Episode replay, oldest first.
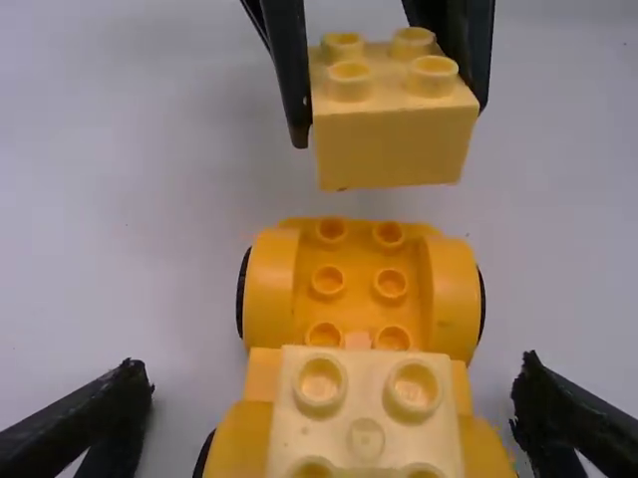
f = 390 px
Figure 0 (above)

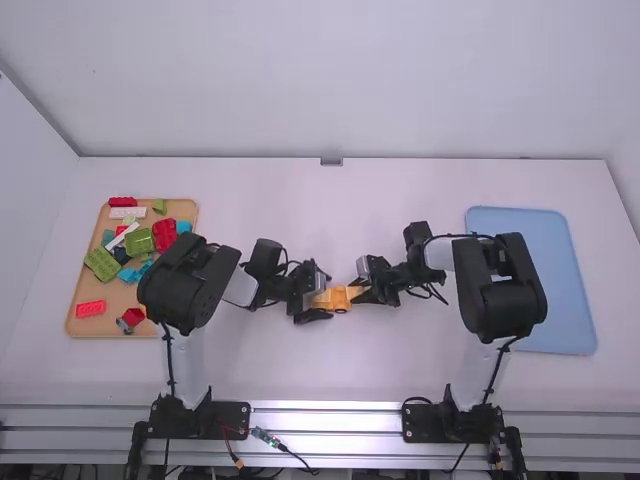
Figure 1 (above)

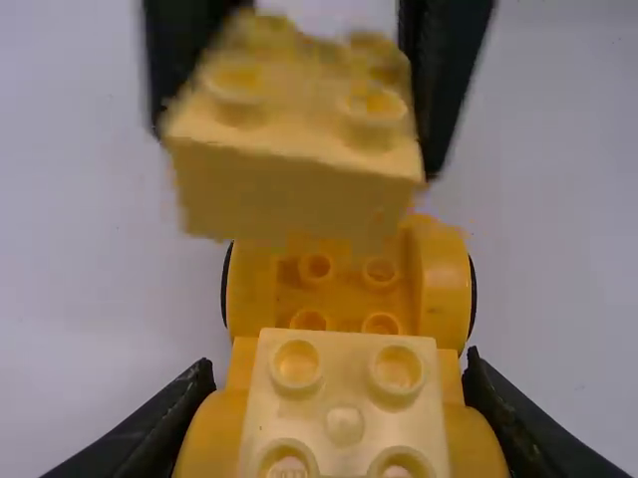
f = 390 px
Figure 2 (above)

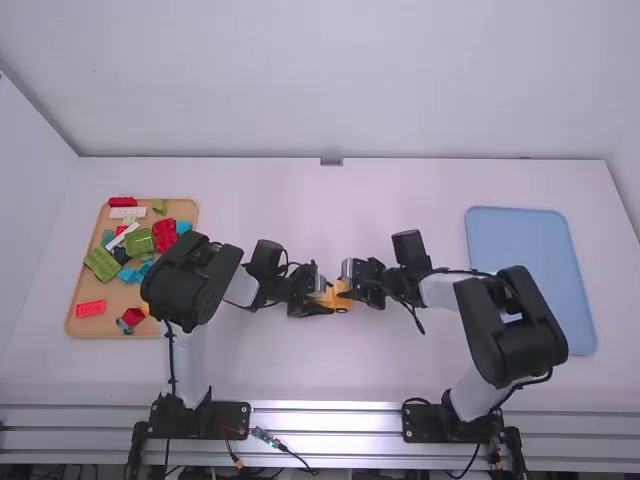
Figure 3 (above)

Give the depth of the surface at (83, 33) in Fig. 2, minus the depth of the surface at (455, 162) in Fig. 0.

14.5 centimetres

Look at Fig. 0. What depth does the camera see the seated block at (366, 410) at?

6.7 centimetres

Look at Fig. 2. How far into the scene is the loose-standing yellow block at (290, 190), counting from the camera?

5.4 centimetres

